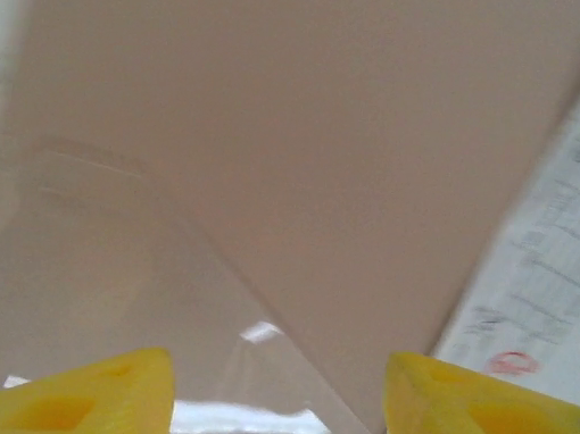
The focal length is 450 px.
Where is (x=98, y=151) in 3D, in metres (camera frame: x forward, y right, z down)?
(0.118, -0.051, -0.017)

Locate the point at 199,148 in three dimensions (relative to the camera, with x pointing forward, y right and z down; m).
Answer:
(0.126, -0.026, -0.019)

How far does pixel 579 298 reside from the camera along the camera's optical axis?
0.187m

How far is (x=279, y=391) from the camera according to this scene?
5.88 inches

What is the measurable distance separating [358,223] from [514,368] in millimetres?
99

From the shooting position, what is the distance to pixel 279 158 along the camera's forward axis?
13.4cm

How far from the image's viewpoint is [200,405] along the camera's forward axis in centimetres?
14.1

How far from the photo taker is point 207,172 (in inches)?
5.04

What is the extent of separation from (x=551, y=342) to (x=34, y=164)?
20.1 centimetres

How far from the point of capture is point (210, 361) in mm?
139

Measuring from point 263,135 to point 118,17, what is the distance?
48 mm

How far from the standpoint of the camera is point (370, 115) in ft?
0.462

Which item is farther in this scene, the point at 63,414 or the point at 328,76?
the point at 328,76

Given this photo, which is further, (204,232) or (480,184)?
(480,184)

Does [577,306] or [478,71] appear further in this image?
[577,306]

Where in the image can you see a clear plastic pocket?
(142,306)

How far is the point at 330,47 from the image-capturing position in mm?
133

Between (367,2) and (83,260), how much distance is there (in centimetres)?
11.1
